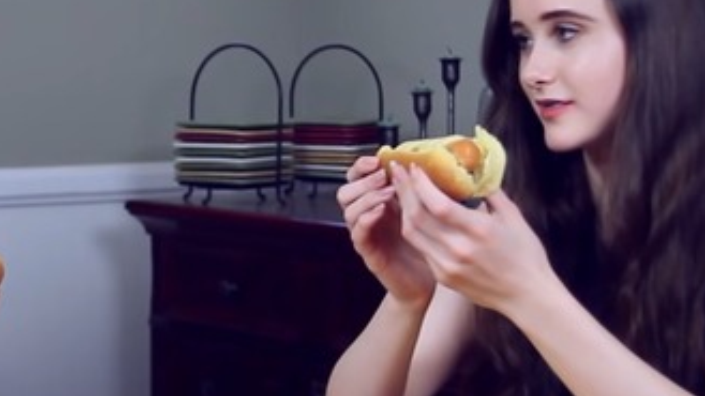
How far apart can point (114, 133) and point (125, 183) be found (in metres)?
0.10

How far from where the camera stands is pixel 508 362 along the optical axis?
2.02 m

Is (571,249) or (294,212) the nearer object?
(571,249)

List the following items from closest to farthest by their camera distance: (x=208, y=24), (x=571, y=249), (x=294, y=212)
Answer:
(x=571, y=249)
(x=294, y=212)
(x=208, y=24)

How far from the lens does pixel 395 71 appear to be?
3972 millimetres

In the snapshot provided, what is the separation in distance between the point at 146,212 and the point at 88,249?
22 centimetres

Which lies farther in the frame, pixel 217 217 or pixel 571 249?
pixel 217 217

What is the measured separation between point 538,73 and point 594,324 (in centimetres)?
33

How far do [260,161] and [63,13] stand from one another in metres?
0.52

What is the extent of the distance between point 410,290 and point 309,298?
54.7 inches

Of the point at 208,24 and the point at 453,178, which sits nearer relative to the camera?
the point at 453,178

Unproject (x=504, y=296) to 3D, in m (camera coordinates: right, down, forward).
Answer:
(0.13, 0.09, 1.76)

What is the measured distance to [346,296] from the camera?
3.27m

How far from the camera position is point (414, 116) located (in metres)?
3.90

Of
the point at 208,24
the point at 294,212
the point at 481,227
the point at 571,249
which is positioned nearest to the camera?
the point at 481,227

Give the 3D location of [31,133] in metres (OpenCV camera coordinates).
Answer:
(-0.62, -0.12, 3.81)

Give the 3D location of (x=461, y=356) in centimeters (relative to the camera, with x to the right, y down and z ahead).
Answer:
(11, 17, 210)

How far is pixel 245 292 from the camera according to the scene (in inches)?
138

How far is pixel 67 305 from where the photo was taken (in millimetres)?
3859

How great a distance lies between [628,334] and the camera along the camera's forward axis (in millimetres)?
1953

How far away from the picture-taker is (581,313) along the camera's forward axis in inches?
69.2

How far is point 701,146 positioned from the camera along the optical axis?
1.98m

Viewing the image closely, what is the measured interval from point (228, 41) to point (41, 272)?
0.64m
